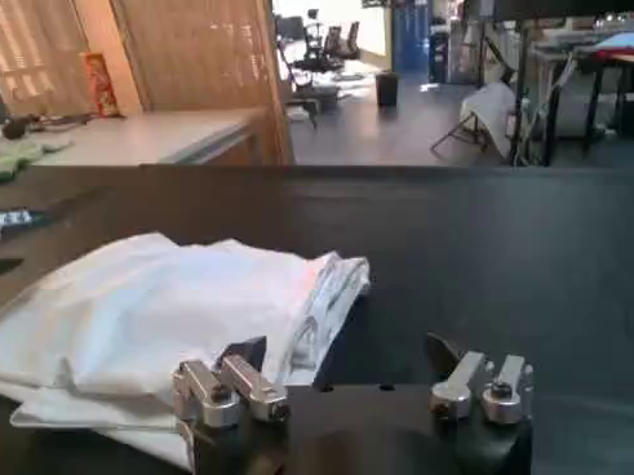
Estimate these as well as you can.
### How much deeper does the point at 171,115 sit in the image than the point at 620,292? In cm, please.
About 112.2 cm.

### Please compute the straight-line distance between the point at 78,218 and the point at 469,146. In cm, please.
Just about 343.9 cm.

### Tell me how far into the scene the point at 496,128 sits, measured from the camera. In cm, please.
Somewhere near 336.5 cm.

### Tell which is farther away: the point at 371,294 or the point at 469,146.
The point at 469,146 is deeper.

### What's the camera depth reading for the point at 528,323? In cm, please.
Roughly 32.7 cm.

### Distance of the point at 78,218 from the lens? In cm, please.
65.1 cm, roughly.

